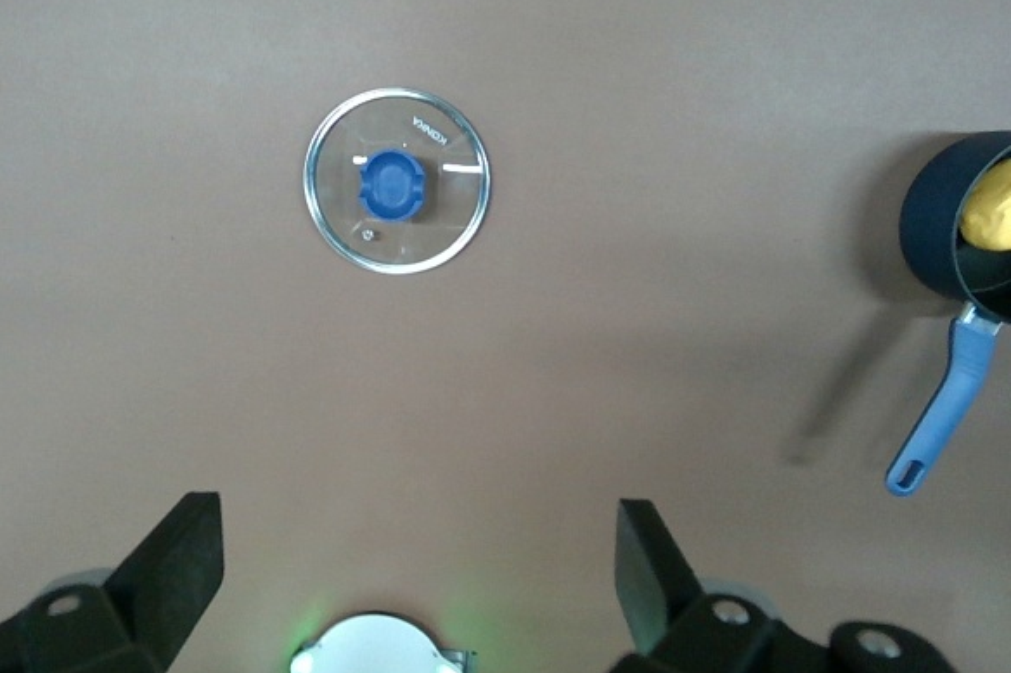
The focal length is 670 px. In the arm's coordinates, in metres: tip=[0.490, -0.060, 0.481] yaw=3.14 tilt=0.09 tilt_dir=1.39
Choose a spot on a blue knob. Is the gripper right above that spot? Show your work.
Blue knob: at (393, 180)
Where the gripper would land: (459, 259)
Error right in the image ≈ -0.054 m
Error up in the image ≈ 0.077 m
Image right, in the arm's axes = (cos(yaw), sin(yaw)) = (cos(3.14), sin(3.14)) = (-1.000, 0.002)
Image up, in the arm's axes = (-sin(yaw), cos(yaw)) = (-0.002, -1.000)
Move = error right * image right + error up * image up = -0.054 * (-1.000, 0.002) + 0.077 * (-0.002, -1.000) = (0.054, -0.077) m
Goal = tip + move = (0.490, -0.060) + (0.054, -0.077) = (0.544, -0.137) m
Distance to move = sqrt(0.054^2 + (-0.077)^2) = 0.094 m
Lined up (within 0.02 m)? 0.094 >= 0.02, so no
